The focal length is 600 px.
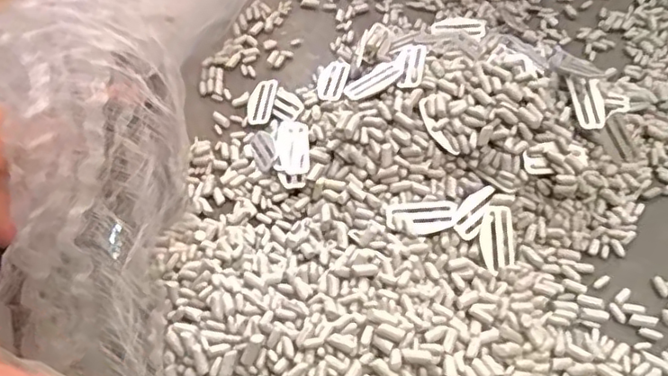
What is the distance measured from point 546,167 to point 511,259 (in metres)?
0.086

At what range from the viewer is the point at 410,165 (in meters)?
0.543

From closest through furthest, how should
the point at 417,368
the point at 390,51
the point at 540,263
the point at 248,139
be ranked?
the point at 417,368 → the point at 540,263 → the point at 248,139 → the point at 390,51

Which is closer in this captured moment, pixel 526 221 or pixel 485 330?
pixel 485 330

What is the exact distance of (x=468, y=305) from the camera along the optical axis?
1.578 feet

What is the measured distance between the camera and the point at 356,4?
743 mm

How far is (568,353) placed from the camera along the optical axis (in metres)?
0.463

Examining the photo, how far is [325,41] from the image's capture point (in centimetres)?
70.1

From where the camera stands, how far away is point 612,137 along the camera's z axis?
0.559m

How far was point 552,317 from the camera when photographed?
0.487 m

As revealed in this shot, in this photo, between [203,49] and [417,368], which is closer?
[417,368]

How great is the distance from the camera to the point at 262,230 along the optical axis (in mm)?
553

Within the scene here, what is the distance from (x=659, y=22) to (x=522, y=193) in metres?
0.323

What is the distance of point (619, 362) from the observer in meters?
0.458

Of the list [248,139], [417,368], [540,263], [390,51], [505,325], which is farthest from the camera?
[390,51]

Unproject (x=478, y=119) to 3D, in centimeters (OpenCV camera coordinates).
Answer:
(12.7, -6.1, 53.0)

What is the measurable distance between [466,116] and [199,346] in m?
0.297

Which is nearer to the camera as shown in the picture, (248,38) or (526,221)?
(526,221)

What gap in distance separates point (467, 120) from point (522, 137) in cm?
5.0

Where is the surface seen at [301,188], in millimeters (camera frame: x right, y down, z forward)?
(-31, 0, 573)

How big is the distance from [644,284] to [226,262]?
35.1 centimetres

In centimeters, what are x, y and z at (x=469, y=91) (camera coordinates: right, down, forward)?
(12.3, -8.8, 54.7)

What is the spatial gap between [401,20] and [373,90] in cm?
19.1
